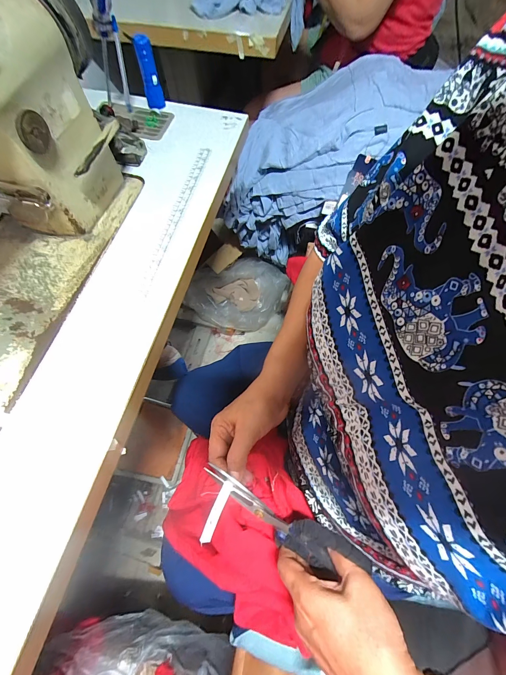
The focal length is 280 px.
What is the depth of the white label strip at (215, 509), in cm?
29.0
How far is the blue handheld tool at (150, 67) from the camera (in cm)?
48.1
